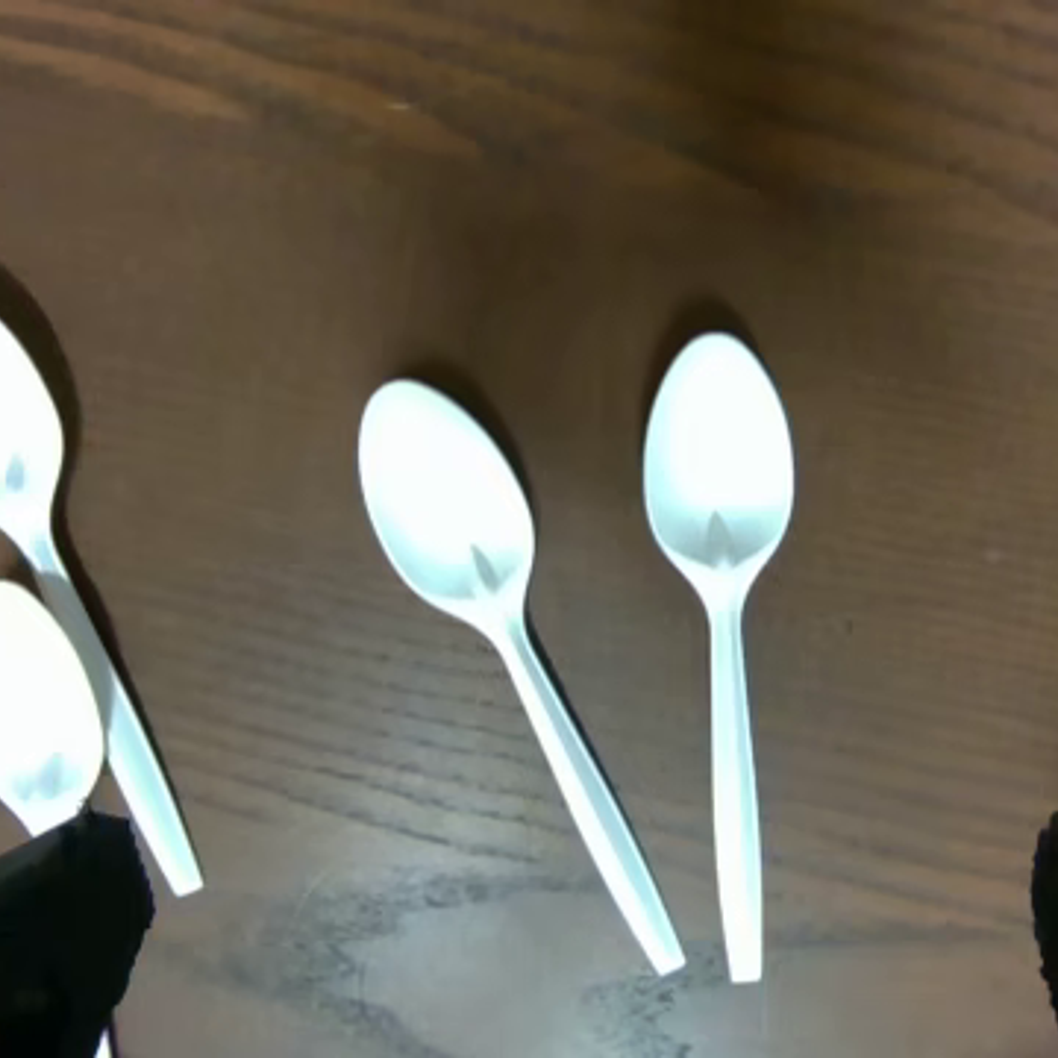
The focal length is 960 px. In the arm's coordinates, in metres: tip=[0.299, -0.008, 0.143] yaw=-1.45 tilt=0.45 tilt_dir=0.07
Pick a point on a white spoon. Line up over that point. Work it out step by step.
White spoon: at (19, 677)
Spot straight below the gripper: (559, 659)
Gap right in the image ≈ -0.136 m
Gap up in the image ≈ -0.006 m
Image right, in the arm's axes = (cos(yaw), sin(yaw)) = (cos(-1.45), sin(-1.45)) = (0.121, -0.993)
Image up, in the arm's axes = (-sin(yaw), cos(yaw)) = (0.993, 0.121)
Move = gap right × image right + gap up × image up = -0.136 × (0.121, -0.993) + (-0.006) × (0.993, 0.121) = (-0.022, 0.134) m
Goal = tip + move = (0.299, -0.008) + (-0.022, 0.134) = (0.277, 0.126) m
Length of the move = √((-0.022)² + 0.134²) = 0.136 m
Lined up before moving (within 0.02 m)? 0.136 ≥ 0.02, so no
